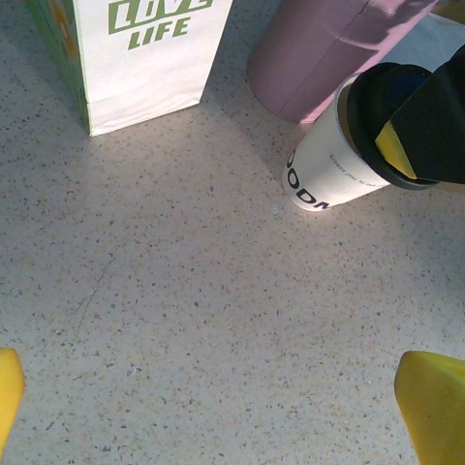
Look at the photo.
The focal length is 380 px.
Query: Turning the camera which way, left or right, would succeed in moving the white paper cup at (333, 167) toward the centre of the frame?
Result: right
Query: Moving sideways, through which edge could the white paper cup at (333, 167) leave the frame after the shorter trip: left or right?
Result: right
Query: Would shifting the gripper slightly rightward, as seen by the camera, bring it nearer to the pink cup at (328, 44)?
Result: yes
